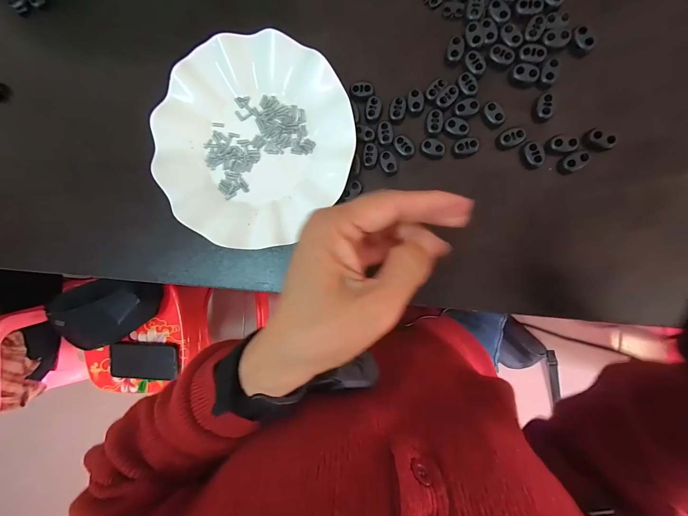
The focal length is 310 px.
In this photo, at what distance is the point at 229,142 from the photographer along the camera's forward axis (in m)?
0.29

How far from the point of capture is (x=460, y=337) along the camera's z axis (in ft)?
1.36

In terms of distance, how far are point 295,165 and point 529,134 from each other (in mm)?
204

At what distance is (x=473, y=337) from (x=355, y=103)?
0.35 metres

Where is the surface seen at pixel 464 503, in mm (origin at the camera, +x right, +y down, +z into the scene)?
(60, 123, 153)

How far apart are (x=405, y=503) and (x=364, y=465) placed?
25mm

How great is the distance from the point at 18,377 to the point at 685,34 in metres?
1.22

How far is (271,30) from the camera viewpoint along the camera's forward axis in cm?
25.9

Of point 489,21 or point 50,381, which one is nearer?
point 489,21

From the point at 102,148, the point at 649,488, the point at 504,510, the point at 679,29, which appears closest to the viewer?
the point at 504,510

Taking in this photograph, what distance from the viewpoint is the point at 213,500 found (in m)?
0.16

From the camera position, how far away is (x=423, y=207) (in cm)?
16.3

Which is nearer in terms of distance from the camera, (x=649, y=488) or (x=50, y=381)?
(x=649, y=488)

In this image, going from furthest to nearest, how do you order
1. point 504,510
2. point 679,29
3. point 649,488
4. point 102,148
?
1. point 102,148
2. point 679,29
3. point 649,488
4. point 504,510

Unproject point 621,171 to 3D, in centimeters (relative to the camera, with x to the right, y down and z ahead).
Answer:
(22.5, -7.0, 24.8)

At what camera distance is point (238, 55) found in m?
0.27

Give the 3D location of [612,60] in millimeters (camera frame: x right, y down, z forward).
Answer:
(215, -158, 245)

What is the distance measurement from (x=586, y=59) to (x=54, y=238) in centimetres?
104.5

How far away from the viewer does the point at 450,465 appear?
0.17m

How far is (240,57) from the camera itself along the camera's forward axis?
0.27 metres

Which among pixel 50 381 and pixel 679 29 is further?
pixel 50 381

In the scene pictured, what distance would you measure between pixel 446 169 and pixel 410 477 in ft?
0.77

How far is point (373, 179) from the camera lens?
279 mm
